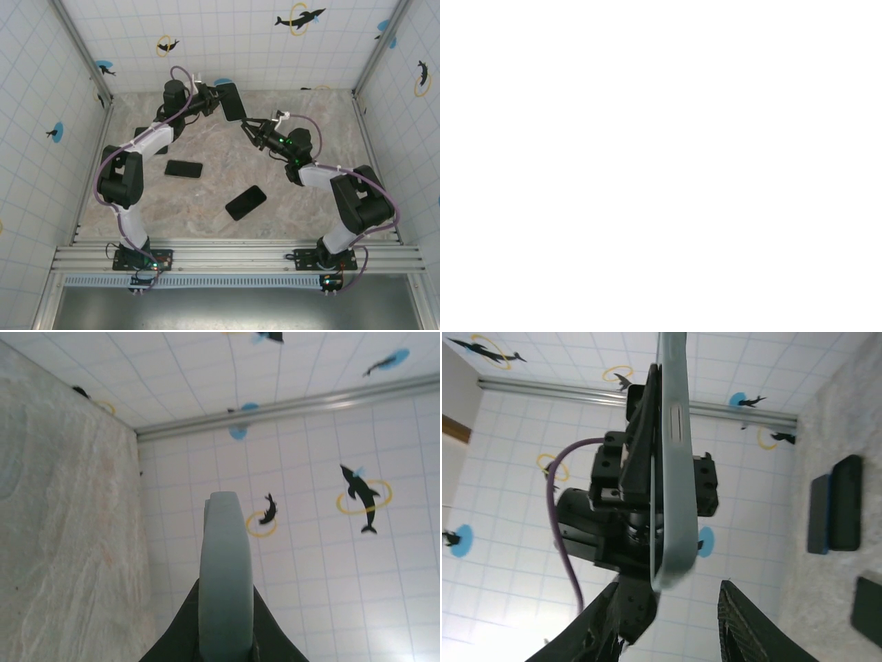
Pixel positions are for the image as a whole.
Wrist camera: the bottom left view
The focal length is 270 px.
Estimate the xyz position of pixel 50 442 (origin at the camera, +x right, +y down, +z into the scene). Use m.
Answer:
(-0.253, -0.084, 0.401)

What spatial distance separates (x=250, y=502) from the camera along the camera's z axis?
721 mm

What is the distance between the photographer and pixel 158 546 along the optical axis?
2.467ft

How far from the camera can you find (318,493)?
696mm

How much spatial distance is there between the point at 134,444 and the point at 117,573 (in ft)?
1.086

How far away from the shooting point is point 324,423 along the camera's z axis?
700 millimetres

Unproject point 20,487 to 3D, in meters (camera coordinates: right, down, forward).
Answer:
(-0.253, -0.014, 0.339)

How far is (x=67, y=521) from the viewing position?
1.355ft

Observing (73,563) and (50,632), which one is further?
(73,563)

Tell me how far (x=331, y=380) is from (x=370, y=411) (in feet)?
0.530

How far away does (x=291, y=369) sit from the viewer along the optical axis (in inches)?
21.26

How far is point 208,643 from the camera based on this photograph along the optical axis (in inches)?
2.48

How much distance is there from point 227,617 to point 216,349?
474 mm

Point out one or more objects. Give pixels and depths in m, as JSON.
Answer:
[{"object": "phone case", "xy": [224, 558], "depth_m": 0.071}]

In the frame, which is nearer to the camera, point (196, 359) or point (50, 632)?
point (50, 632)

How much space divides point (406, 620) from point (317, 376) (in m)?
0.617

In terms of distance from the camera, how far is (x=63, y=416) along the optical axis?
436 millimetres

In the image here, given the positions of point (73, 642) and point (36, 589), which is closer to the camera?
point (36, 589)
